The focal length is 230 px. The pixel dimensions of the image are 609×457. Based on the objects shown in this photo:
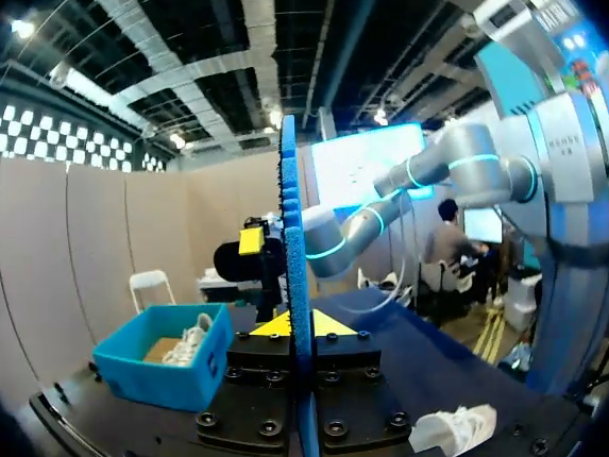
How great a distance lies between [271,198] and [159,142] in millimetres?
6194

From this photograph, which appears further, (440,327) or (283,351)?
(440,327)

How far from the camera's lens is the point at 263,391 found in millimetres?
61

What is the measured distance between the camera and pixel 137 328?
51.5cm

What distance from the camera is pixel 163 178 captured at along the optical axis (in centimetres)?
224.6

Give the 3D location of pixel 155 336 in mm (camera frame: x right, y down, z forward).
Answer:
(-535, 391, 611)

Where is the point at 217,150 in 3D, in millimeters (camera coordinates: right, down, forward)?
(-3036, -2712, 7086)

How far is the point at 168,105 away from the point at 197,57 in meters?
2.15

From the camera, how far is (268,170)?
237.2cm

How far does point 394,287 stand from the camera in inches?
70.01

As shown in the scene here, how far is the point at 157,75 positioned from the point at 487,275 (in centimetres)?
621.4

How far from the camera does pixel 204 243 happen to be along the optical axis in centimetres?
254.5

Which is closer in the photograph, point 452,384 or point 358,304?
point 452,384

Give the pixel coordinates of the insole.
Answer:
(290, 232)

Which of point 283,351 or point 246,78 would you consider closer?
point 283,351

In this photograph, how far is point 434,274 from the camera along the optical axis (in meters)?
1.80

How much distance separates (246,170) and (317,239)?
2132 millimetres

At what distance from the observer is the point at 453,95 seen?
4.33 m
